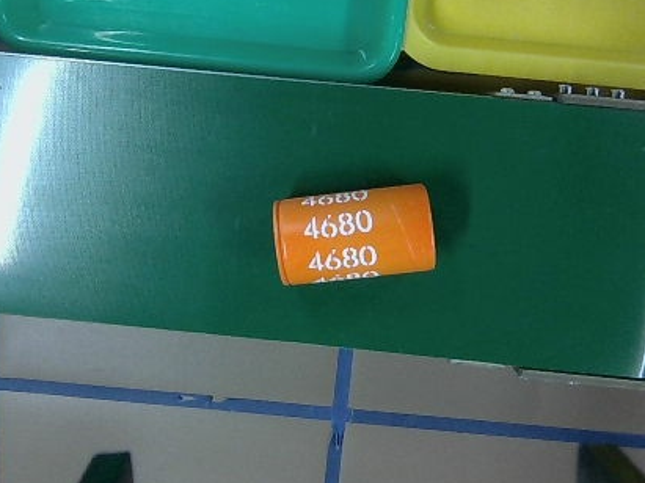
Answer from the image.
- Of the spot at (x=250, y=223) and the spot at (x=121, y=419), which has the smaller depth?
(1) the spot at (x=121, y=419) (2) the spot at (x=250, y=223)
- 2
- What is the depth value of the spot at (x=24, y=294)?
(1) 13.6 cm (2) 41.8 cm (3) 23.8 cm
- 2
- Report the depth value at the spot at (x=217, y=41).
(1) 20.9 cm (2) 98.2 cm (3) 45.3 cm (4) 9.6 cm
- 3
